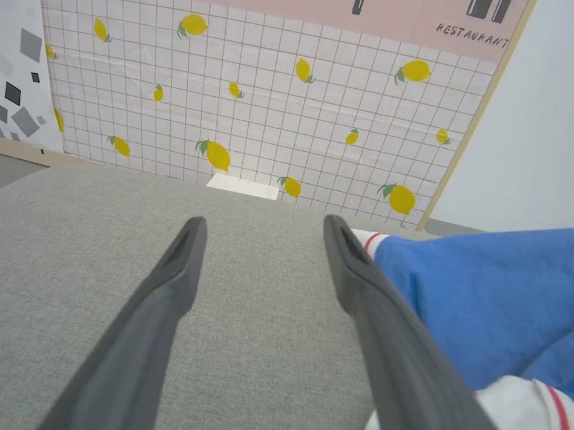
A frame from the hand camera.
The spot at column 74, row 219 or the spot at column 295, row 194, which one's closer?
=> The spot at column 74, row 219, I think.
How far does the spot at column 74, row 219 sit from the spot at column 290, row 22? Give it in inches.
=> Straight line: 27.5 inches.
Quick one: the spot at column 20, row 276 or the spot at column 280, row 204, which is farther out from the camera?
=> The spot at column 280, row 204, by depth.
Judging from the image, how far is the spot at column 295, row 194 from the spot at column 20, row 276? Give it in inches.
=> Estimated: 31.5 inches.
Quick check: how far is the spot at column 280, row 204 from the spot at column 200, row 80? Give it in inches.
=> Roughly 22.7 inches.
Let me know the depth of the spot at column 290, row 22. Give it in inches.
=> The depth is 28.8 inches.
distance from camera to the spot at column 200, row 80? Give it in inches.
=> 32.2 inches from the camera.
